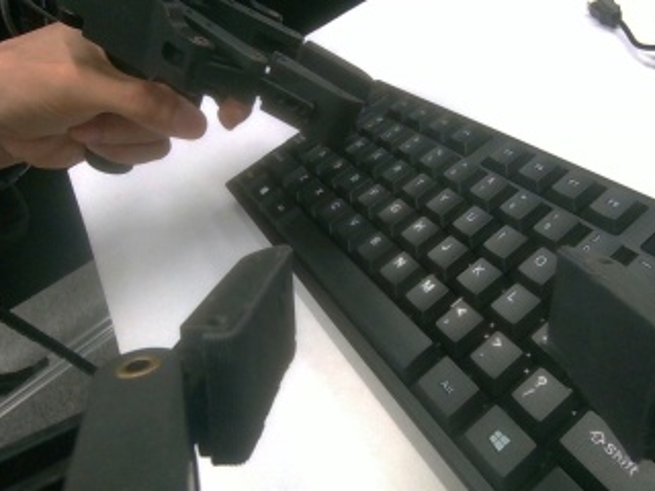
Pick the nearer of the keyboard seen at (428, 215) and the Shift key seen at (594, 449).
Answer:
The nearer one is the Shift key.
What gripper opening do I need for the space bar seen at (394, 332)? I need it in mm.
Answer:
About 17 mm across.
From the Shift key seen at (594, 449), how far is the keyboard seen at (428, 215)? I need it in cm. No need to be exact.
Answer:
I get 12 cm.
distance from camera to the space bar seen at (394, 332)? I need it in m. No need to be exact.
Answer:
About 0.17 m from the camera.
